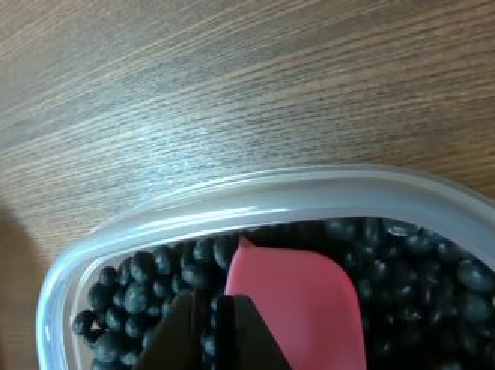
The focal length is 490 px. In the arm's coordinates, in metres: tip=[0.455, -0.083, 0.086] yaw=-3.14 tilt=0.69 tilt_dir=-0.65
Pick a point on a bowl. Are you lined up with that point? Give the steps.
Bowl: pixel (312, 193)
Spot straight below the gripper: (318, 255)
Offset right in the picture ≈ 0.009 m
Offset up in the picture ≈ 0.022 m
Picture right, in the arm's axes = (cos(yaw), sin(yaw)) = (cos(-3.14), sin(-3.14)) = (-1.000, -0.002)
Picture up, in the arm's axes = (-sin(yaw), cos(yaw)) = (0.002, -1.000)
Move = offset right · picture right + offset up · picture up = 0.009 · (-1.000, -0.002) + 0.022 · (0.002, -1.000) = (-0.009, -0.022) m
New position = tip + move = (0.455, -0.083) + (-0.009, -0.022) = (0.446, -0.105) m
Length of the move = √((-0.009)² + (-0.022)²) = 0.024 m
Lined up (within 0.02 m)? 0.024 ≥ 0.02, so no
